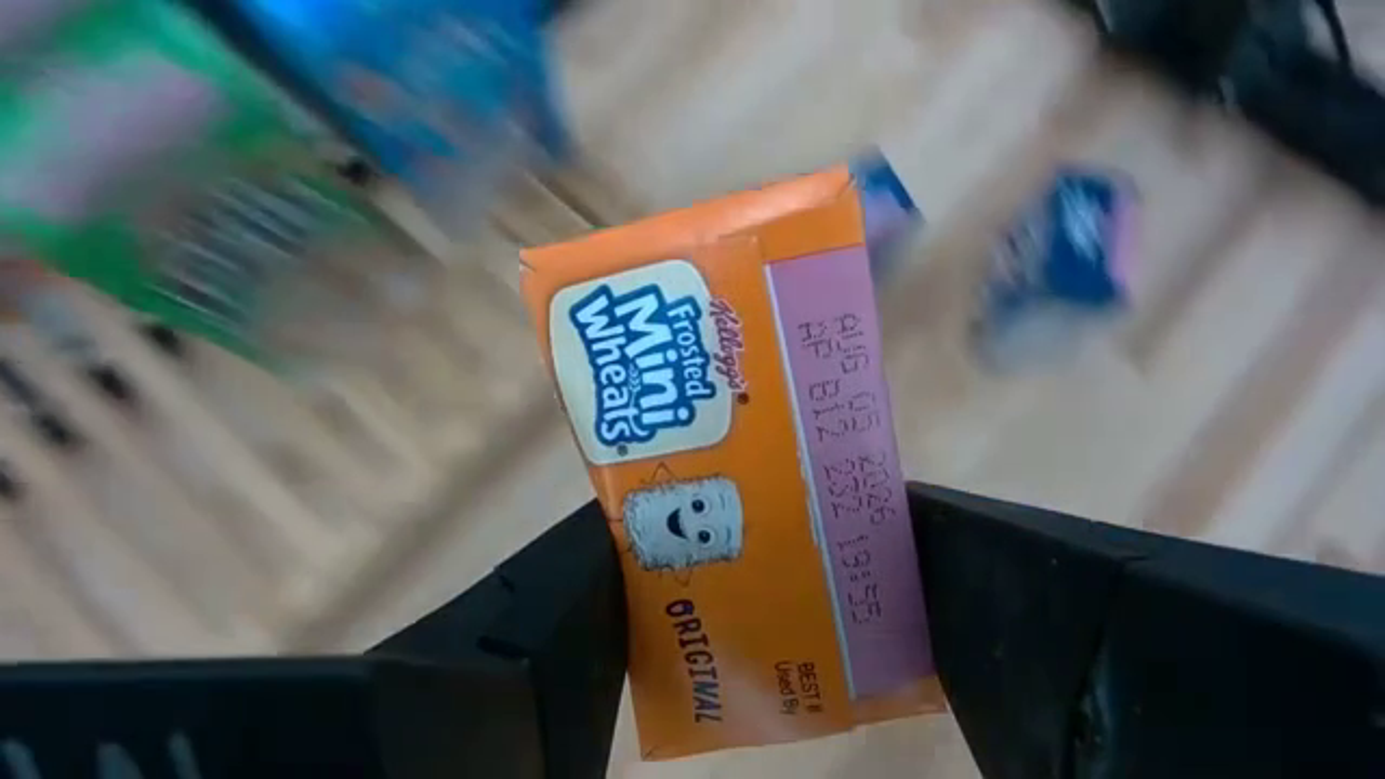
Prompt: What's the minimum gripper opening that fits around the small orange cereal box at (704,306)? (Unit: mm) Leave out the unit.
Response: 37

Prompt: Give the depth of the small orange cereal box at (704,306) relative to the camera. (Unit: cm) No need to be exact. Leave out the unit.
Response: 9

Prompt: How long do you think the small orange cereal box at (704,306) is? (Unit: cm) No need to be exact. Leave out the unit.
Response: 7

